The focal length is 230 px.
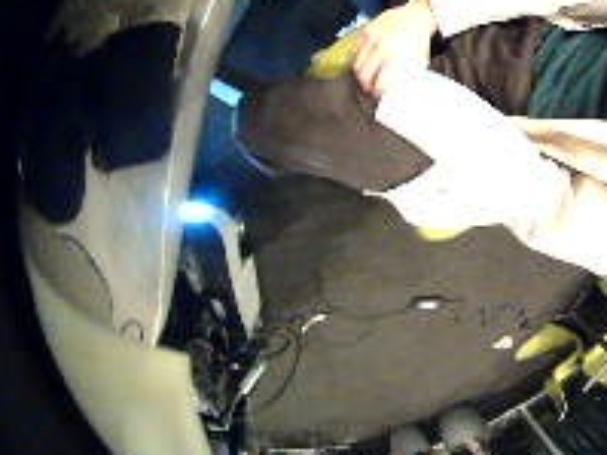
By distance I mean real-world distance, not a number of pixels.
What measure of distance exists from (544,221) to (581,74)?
8.17 inches

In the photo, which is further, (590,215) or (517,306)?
(517,306)

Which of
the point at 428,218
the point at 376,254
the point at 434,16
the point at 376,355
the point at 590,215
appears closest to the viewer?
the point at 590,215

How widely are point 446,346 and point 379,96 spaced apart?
1.68 meters

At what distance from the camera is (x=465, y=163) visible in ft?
0.69

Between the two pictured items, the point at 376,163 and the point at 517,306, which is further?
the point at 517,306

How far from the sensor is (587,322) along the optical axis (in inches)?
40.83

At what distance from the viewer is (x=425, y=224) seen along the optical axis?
1.387 feet

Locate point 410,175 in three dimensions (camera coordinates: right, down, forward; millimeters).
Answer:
(152, -76, 309)

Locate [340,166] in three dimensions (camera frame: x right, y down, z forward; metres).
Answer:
(0.051, -0.090, 0.341)

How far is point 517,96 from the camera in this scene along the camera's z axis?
0.17m

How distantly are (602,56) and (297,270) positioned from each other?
1.18 metres

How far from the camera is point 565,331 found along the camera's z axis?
1061mm

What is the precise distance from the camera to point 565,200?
13.8 cm

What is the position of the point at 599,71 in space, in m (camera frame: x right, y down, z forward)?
(0.312, -0.181, 0.063)

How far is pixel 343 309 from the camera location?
1197 millimetres

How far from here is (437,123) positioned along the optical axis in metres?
0.21

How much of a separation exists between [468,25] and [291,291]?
1.18 m

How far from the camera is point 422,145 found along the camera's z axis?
9.85 inches

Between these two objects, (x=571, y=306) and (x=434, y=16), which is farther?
(x=571, y=306)

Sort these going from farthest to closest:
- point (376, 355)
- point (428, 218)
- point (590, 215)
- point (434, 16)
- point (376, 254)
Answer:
point (376, 355)
point (376, 254)
point (428, 218)
point (434, 16)
point (590, 215)

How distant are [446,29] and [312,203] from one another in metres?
0.79

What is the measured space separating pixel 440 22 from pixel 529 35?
0.13 meters
